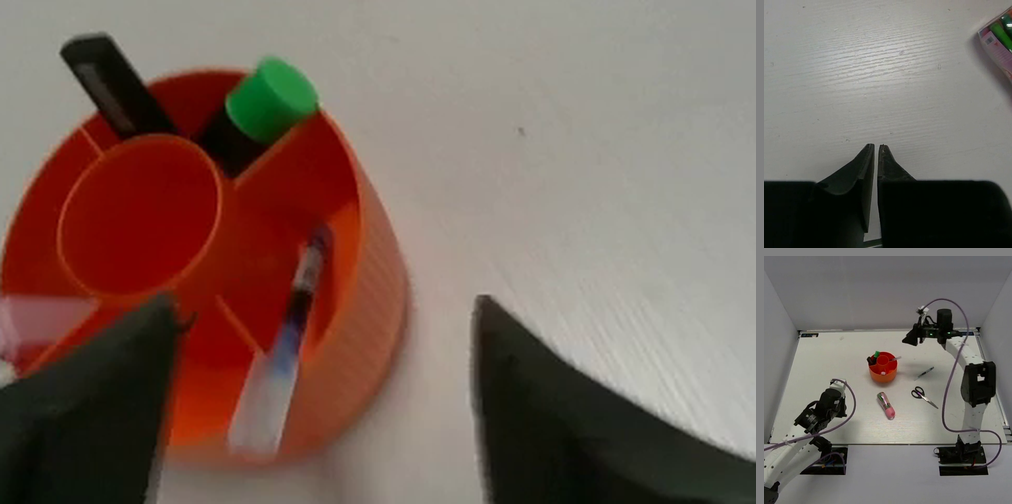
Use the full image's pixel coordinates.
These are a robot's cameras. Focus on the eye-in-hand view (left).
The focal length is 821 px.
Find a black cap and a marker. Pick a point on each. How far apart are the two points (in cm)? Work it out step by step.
Black cap: at (109, 82), depth ≈ 30.8 cm
Marker: at (264, 105), depth ≈ 30.0 cm
Offset across the image ≈ 6.0 cm
Depth offset = 30.8 - 30.0 = 0.8 cm
Distance = sqrt(offset across the image^2 + depth offset^2) = sqrt(6.0^2 + 0.8^2) = 6.1 cm
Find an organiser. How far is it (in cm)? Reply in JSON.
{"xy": [379, 302], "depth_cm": 30.5}
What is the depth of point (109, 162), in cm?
29.5
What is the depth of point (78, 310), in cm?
31.9
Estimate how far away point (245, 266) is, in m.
0.288
